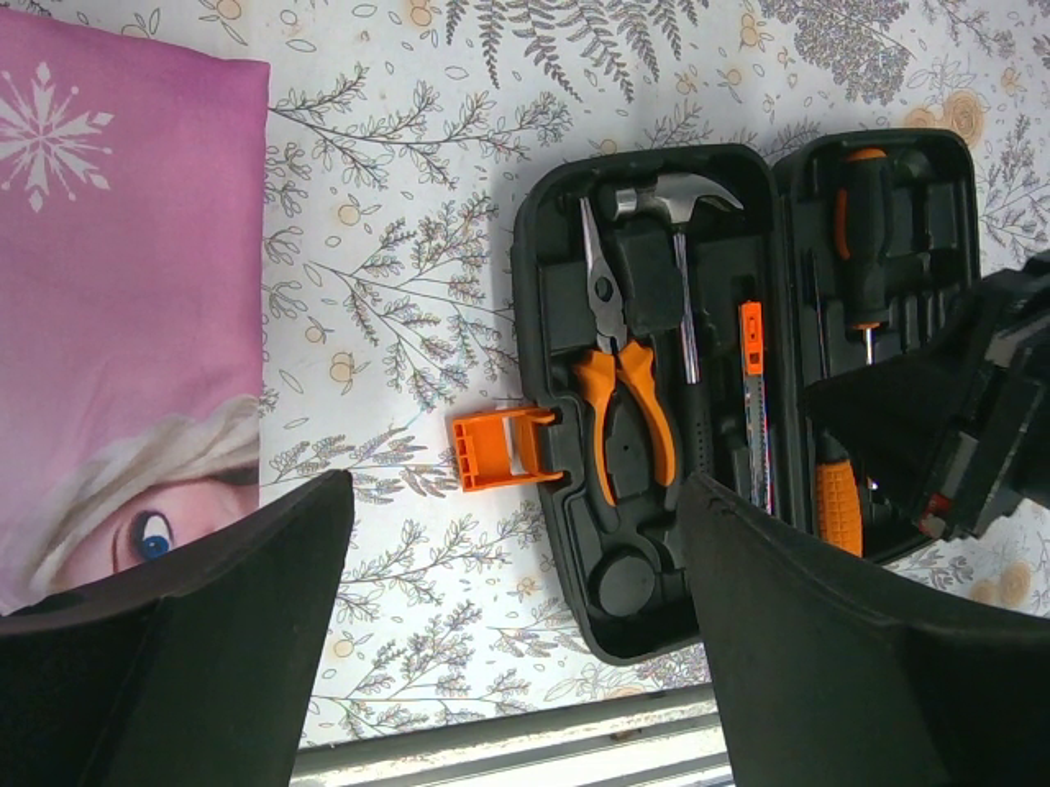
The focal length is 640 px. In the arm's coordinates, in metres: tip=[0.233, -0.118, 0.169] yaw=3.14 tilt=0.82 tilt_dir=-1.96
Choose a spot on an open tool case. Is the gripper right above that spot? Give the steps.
Open tool case: at (530, 312)
Where the gripper would land: (387, 401)
Error right in the image ≈ 0.060 m
Error up in the image ≈ 0.041 m
Image right, in the arm's axes = (cos(yaw), sin(yaw)) = (cos(3.14), sin(3.14)) = (-1.000, 0.002)
Image up, in the arm's axes = (-sin(yaw), cos(yaw)) = (-0.002, -1.000)
Move = error right * image right + error up * image up = 0.060 * (-1.000, 0.002) + 0.041 * (-0.002, -1.000) = (-0.060, -0.041) m
Goal = tip + move = (0.233, -0.118) + (-0.060, -0.041) = (0.173, -0.159) m
Distance to move = sqrt((-0.060)^2 + (-0.041)^2) = 0.073 m
Lined up (within 0.02 m)? 0.073 >= 0.02, so no
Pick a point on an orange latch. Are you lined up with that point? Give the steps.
Orange latch: at (501, 446)
Where the gripper would land: (387, 401)
Error right in the image ≈ 0.054 m
Error up in the image ≈ -0.025 m
Image right, in the arm's axes = (cos(yaw), sin(yaw)) = (cos(3.14), sin(3.14)) = (-1.000, 0.002)
Image up, in the arm's axes = (-sin(yaw), cos(yaw)) = (-0.002, -1.000)
Move = error right * image right + error up * image up = 0.054 * (-1.000, 0.002) + (-0.025) * (-0.002, -1.000) = (-0.054, 0.025) m
Goal = tip + move = (0.233, -0.118) + (-0.054, 0.025) = (0.179, -0.093) m
Distance to move = sqrt((-0.054)^2 + 0.025^2) = 0.060 m
Lined up (within 0.02 m)? 0.060 >= 0.02, so no
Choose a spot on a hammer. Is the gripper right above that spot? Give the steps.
Hammer: at (676, 200)
Where the gripper would land: (387, 401)
Error right in the image ≈ 0.138 m
Error up in the image ≈ 0.095 m
Image right, in the arm's axes = (cos(yaw), sin(yaw)) = (cos(3.14), sin(3.14)) = (-1.000, 0.002)
Image up, in the arm's axes = (-sin(yaw), cos(yaw)) = (-0.002, -1.000)
Move = error right * image right + error up * image up = 0.138 * (-1.000, 0.002) + 0.095 * (-0.002, -1.000) = (-0.138, -0.095) m
Goal = tip + move = (0.233, -0.118) + (-0.138, -0.095) = (0.095, -0.213) m
Distance to move = sqrt((-0.138)^2 + (-0.095)^2) = 0.168 m
Lined up (within 0.02 m)? 0.168 >= 0.02, so no
